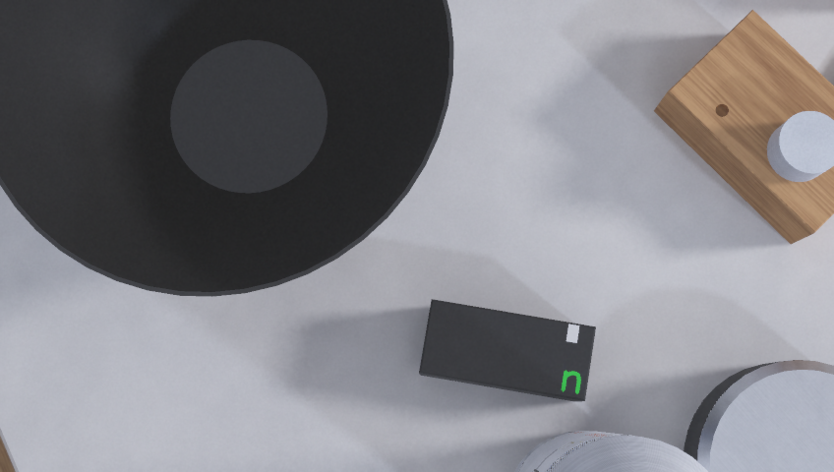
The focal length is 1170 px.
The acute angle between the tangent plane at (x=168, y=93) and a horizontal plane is 49°.
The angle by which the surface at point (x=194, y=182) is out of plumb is 41°.
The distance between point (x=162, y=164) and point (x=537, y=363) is 18.2cm.
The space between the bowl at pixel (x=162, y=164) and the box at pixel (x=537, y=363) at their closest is 4.8cm.
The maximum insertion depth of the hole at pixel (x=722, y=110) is 0.3cm.
